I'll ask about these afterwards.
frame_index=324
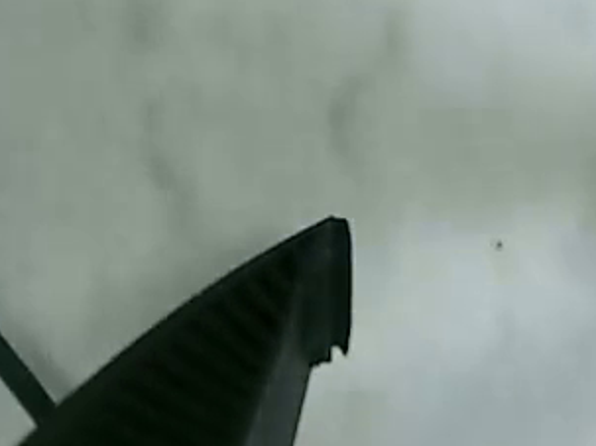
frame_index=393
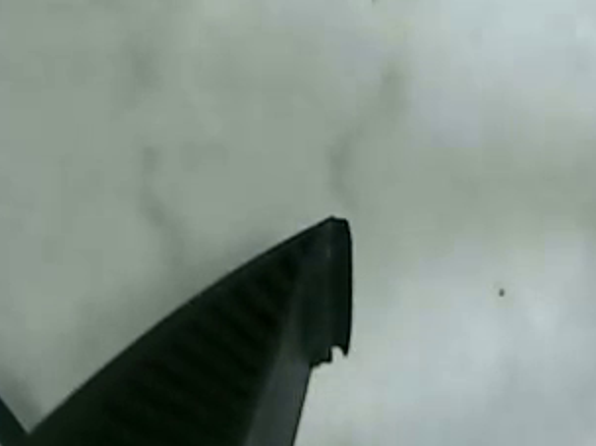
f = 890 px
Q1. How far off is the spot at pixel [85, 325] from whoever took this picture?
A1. The depth is 0.147 meters.

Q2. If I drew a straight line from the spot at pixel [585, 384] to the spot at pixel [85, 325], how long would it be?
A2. roughly 0.079 meters

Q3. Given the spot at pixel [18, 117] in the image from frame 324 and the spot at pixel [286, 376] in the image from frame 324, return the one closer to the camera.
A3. It looks like the spot at pixel [286, 376] in the image from frame 324 is nearer.

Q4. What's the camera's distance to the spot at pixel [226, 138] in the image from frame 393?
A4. About 0.138 meters.

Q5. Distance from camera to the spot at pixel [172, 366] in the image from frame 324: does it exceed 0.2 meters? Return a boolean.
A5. false

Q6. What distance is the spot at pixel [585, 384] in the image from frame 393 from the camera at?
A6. Somewhere near 0.140 meters.

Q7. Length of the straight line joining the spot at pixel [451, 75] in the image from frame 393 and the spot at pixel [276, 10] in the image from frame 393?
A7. I'd say 0.028 meters.

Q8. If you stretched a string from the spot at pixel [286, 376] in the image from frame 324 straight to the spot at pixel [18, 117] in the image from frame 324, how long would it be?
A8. About 0.065 meters apart.

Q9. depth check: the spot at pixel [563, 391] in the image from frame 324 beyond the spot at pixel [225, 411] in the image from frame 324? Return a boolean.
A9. true

